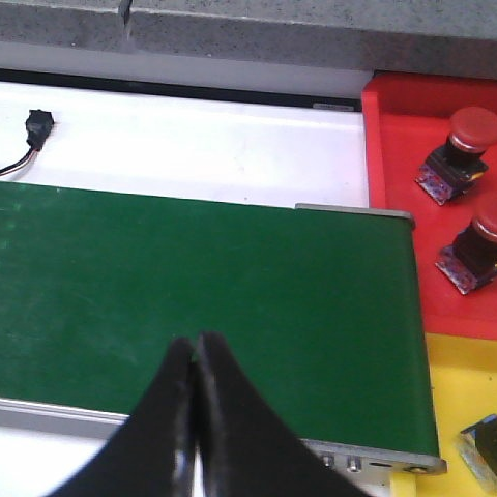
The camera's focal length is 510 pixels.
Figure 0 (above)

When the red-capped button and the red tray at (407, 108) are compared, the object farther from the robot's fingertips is the red tray.
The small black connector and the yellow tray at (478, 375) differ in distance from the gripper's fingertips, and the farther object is the small black connector.
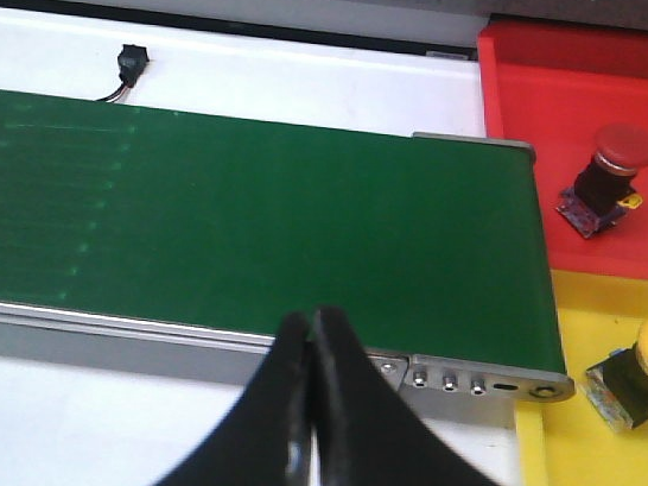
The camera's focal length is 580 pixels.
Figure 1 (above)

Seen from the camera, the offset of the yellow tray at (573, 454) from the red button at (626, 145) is 5.2 cm to the left, 17.3 cm down and 4.3 cm back.
